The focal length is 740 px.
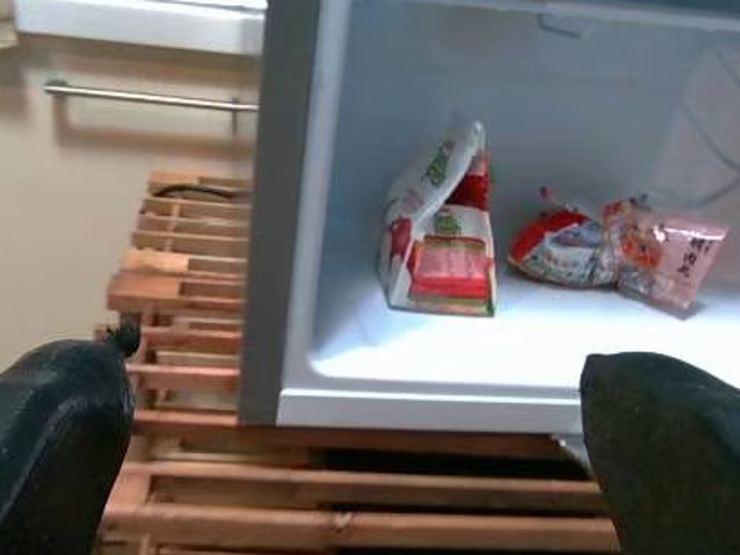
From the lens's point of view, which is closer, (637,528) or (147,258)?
(637,528)

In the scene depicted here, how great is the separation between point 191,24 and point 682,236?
1.493ft

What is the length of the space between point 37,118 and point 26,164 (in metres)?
0.05

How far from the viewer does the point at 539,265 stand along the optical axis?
1.701 ft

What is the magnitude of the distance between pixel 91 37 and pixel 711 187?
54.6 cm

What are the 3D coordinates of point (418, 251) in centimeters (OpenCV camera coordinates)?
(2.7, -1.5, 45.1)

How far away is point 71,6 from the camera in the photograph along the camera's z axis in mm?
655

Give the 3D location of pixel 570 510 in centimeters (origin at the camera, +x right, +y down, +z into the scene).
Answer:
(10.7, 12.7, 40.9)

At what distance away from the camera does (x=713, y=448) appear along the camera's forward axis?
0.246 feet

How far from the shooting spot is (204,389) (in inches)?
16.32

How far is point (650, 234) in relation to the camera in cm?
51.1

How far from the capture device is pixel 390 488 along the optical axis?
380 mm

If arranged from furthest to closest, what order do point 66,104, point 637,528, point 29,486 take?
point 66,104, point 637,528, point 29,486

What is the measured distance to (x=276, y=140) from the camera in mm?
332

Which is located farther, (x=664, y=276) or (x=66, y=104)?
(x=66, y=104)

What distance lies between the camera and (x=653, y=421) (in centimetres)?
8.6

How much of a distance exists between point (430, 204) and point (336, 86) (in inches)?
5.37

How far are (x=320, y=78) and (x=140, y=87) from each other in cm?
43.4

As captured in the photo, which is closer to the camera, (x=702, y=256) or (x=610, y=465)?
(x=610, y=465)

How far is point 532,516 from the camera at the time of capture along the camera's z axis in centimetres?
40.1

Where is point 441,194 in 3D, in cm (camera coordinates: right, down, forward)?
(4.1, -4.8, 44.5)

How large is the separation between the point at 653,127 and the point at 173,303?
0.38 m

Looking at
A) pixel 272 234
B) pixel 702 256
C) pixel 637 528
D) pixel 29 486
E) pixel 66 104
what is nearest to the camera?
pixel 29 486
